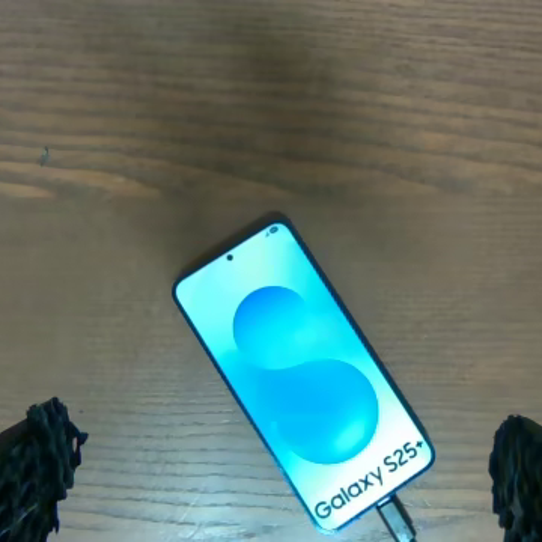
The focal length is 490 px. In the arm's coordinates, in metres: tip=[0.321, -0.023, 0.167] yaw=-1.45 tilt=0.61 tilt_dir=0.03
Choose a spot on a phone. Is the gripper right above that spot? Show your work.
Phone: pixel (325, 407)
Spot straight below the gripper: (260, 381)
Offset right in the picture ≈ 0.035 m
Offset up in the picture ≈ -0.013 m
Picture right, in the arm's axes = (cos(yaw), sin(yaw)) = (cos(-1.45), sin(-1.45)) = (0.121, -0.993)
Picture up, in the arm's axes = (-sin(yaw), cos(yaw)) = (0.993, 0.121)
Move = offset right × picture right + offset up × picture up = 0.035 × (0.121, -0.993) + (-0.013) × (0.993, 0.121) = (-0.009, -0.036) m
Target = tip + move = (0.321, -0.023) + (-0.009, -0.036) = (0.312, -0.059) m
Distance to move = √((-0.009)² + (-0.036)²) = 0.037 m
Lined up (within 0.02 m)? 0.037 ≥ 0.02, so no
